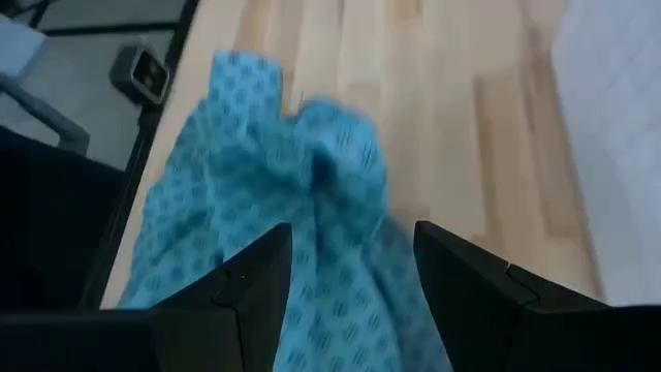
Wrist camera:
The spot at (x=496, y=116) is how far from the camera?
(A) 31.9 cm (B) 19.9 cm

A

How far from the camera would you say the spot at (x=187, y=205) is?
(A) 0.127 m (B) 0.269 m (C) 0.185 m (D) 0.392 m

B

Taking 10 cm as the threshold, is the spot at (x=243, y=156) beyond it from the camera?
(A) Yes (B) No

A

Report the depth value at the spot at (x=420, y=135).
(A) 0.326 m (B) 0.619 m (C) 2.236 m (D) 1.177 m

A

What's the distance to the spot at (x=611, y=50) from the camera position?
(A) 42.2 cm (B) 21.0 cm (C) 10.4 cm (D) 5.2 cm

B

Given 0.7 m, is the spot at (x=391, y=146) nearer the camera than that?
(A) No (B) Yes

B

